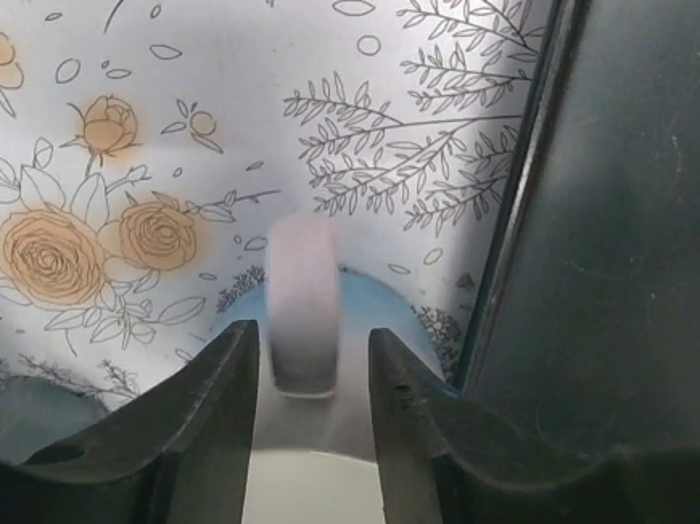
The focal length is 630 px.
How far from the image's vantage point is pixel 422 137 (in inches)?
7.65

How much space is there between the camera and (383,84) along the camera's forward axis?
186 mm

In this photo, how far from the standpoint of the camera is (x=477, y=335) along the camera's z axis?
20.1 cm

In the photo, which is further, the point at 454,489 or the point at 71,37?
the point at 71,37

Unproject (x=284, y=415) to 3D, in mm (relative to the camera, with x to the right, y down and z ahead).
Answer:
(-15, 36, 146)

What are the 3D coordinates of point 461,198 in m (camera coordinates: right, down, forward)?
(0.035, -0.020, 0.204)

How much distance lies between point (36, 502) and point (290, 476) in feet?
0.34

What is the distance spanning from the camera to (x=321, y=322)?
0.451ft

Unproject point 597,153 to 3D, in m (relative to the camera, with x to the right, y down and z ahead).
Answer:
(0.075, -0.033, 0.195)

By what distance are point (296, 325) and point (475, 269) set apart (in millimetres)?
97

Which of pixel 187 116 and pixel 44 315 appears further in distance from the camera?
pixel 44 315

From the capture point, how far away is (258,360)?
15.7 centimetres

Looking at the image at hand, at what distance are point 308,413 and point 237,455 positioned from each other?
0.100 ft

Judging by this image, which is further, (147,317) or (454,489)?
(147,317)

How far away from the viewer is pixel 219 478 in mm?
100

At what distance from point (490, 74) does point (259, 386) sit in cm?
11.0

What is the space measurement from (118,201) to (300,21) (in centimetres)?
8.3

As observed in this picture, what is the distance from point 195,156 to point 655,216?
148 mm

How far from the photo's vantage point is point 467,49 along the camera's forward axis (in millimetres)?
181

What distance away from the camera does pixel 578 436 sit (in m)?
0.25

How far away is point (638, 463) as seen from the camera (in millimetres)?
34

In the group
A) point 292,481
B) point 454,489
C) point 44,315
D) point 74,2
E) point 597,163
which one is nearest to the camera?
point 454,489

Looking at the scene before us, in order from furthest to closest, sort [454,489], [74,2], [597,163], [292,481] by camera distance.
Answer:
[597,163] > [74,2] > [292,481] > [454,489]
